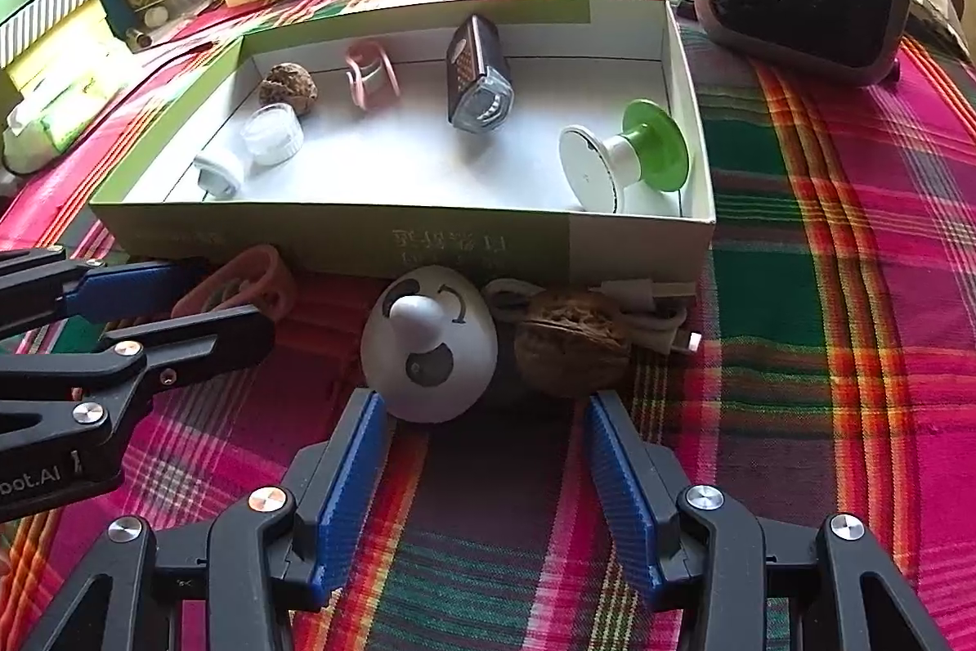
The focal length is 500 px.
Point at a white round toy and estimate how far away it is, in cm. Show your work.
Pixel: (432, 337)
Opposite edges: (429, 267), (429, 422)
Span in pixels = 422 − 267 = 155 px
Real span ≈ 4.2 cm
Depth = focal length × real span / span in pixels = 500 × 4.2 / 155 = 13.5 cm
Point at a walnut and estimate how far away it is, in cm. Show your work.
Pixel: (572, 344)
Opposite edges: (515, 343), (629, 343)
Span in pixels = 629 − 515 = 114 px
Real span ≈ 2.8 cm
Depth = focal length × real span / span in pixels = 500 × 2.8 / 114 = 12.3 cm
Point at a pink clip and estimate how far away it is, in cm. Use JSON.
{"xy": [368, 60], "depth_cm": 23.6}
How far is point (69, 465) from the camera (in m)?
0.071
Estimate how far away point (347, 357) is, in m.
0.149
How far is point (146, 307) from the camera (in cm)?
15.2
